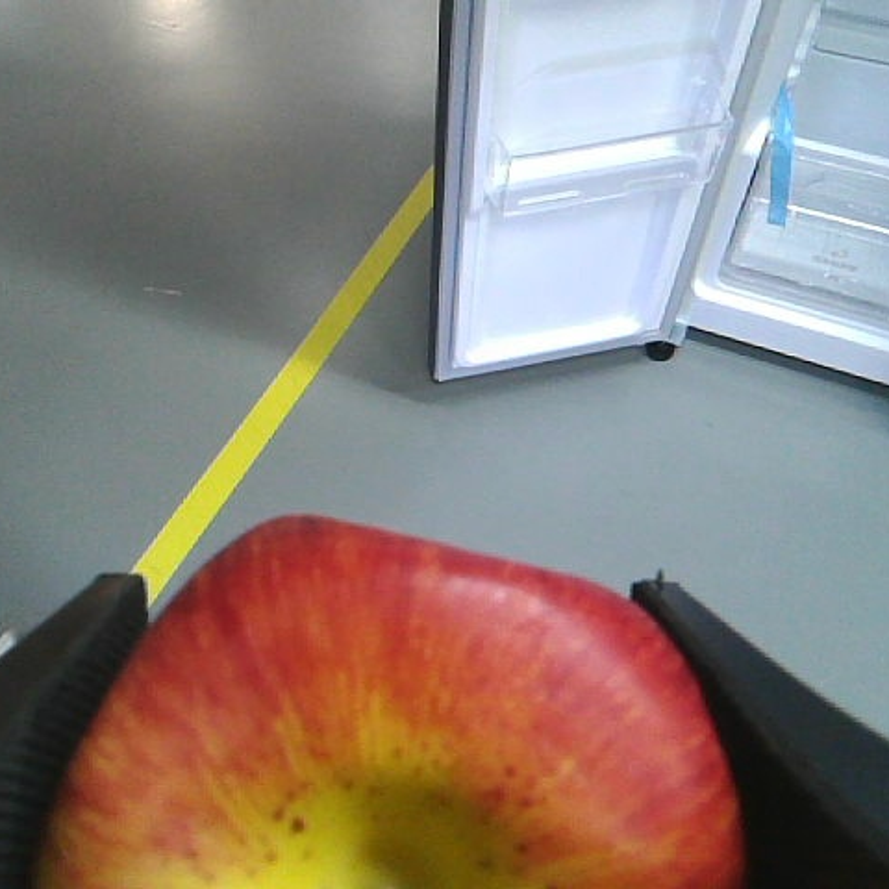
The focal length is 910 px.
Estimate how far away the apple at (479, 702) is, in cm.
8.9
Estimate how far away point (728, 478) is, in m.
1.346
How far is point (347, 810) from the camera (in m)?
0.084
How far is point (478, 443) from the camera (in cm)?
139.5
